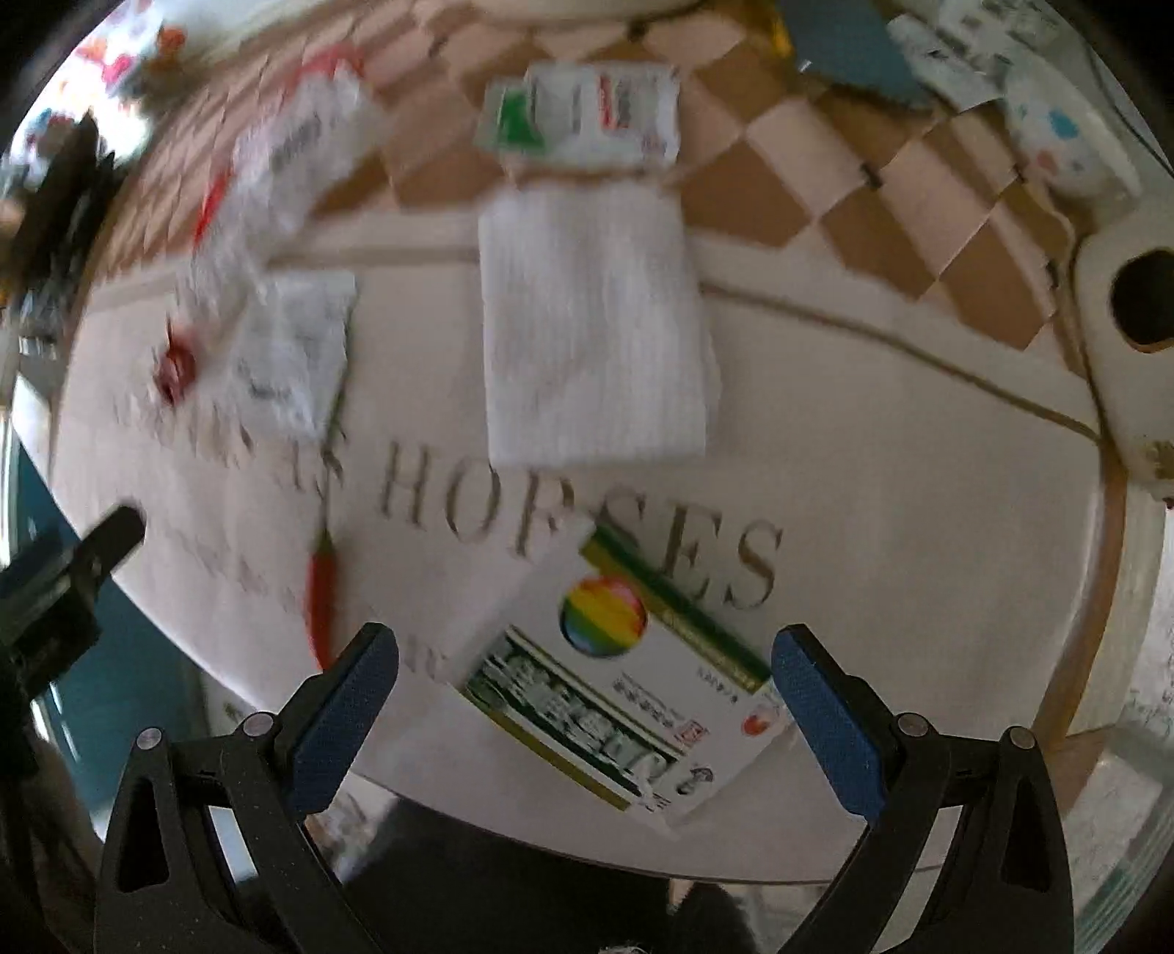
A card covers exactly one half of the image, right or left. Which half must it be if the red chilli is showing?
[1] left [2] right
2
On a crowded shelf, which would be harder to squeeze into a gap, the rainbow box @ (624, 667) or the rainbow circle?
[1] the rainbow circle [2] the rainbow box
2
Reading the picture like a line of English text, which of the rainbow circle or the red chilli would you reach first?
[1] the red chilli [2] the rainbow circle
1
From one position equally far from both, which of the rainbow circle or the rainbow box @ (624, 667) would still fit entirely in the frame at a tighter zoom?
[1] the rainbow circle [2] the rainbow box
1
